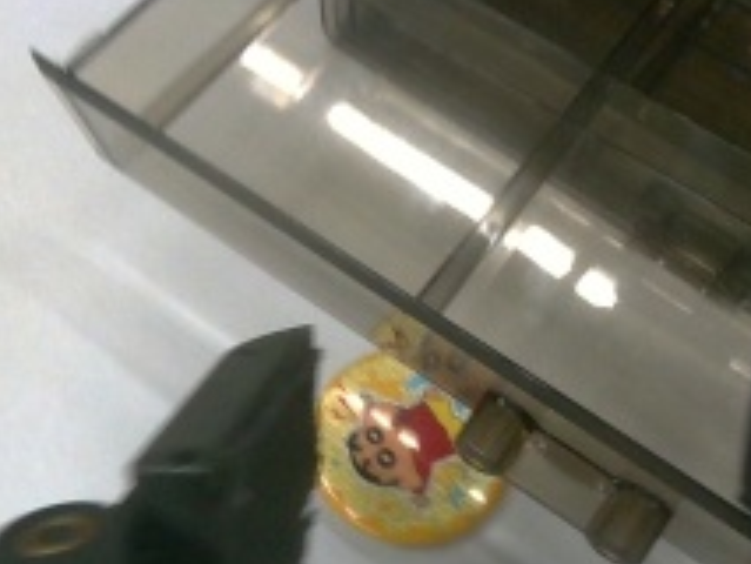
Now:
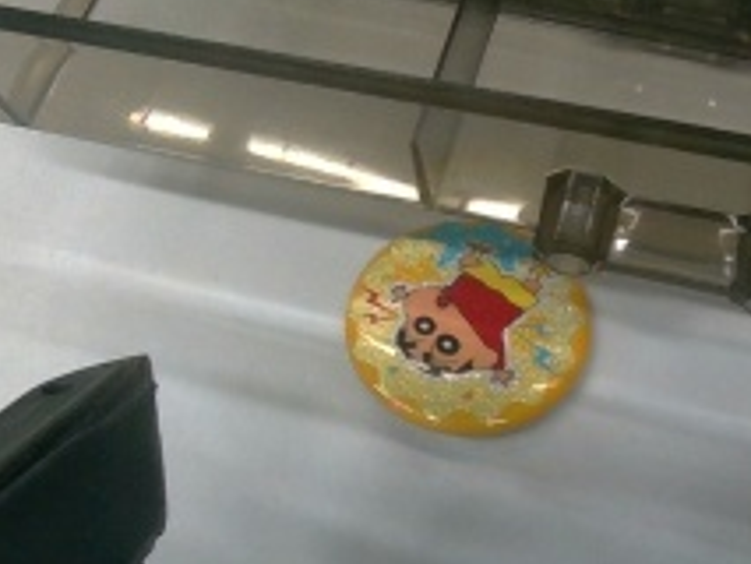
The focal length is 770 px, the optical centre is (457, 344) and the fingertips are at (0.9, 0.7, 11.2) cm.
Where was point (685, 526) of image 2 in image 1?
out of view
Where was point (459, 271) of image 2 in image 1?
[420, 400]
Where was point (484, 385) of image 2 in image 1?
[403, 503]
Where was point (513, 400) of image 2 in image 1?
[421, 522]
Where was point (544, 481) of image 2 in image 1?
out of view
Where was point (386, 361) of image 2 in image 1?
[333, 454]
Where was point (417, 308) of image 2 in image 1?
[374, 419]
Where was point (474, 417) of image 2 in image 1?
[385, 525]
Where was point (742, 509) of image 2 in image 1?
out of view
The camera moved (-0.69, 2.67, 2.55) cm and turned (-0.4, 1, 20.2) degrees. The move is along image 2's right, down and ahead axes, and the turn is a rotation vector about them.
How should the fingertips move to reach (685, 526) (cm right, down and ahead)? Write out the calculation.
Match in image 1: out of view, so can't triangulate
Estimated depth: about 12.7 cm
Right of the camera = (x - centre x) * depth / focal length = (685 - 457) * 12.7 / 770 = 3.8 cm
Down from the camera = (y - centre y) * depth / focal length = (526 - 344) * 12.7 / 770 = 3.0 cm
Offset = (right, down, depth) - fingertips = (3.8, 3.0, 12.7) - (0.9, 0.7, 11.2) = (2.9, 2.3, 1.5) cm
Between the fingers? no
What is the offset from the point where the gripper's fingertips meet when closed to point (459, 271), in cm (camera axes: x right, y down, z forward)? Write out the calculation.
Match in image 1: (420, 400)
Lens distortion: small
With the camera's turn undone = (420, 400) rotated by (0.4, -1, -20.2) degrees = (428, 406)
Parallax in y = 406 - 271 = 135 px
Pixels from centre = 406 - 344 = 62 px
Depth = (focal length * move down - pixels from centre * move ahead) / parallax = (770 * 2.67 - 62 * 2.55) / 135 = (2055.9 - 158.1) / 135 = 1897.8 / 135 = 14.1 cm
Right of the camera = (x - centre x) * depth / focal length = (459 - 457) * 14.1 / 770 = 0.0 cm
Down from the camera = (y - centre y) * depth / focal length = (271 - 344) * 14.1 / 770 = -1.3 cm
Offset = (right, down, depth) - fingertips = (0.0, -1.3, 14.1) - (0.9, 0.7, 11.2) = (-0.9, -2.0, 2.9) cm
Between the fingers? no
